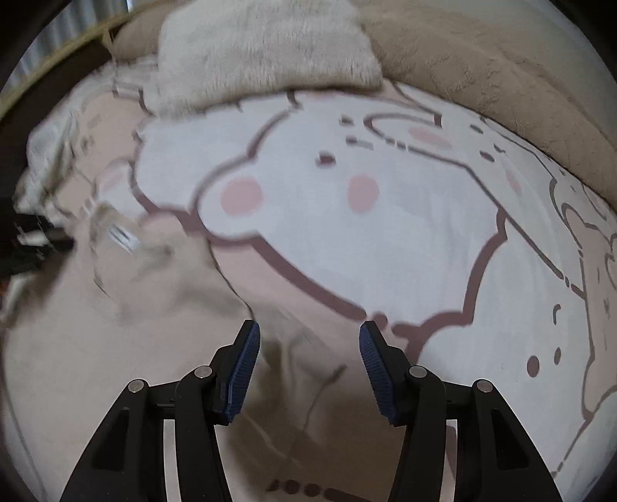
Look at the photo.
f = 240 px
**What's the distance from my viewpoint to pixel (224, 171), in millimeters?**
approximately 224 millimeters

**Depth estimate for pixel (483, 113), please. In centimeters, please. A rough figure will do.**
approximately 29 centimeters

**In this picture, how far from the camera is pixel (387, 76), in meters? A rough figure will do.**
approximately 0.32 meters

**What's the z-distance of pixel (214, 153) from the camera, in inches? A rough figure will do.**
approximately 9 inches

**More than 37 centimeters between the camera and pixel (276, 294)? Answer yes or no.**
no

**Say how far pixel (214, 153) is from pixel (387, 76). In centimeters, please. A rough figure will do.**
approximately 35 centimeters

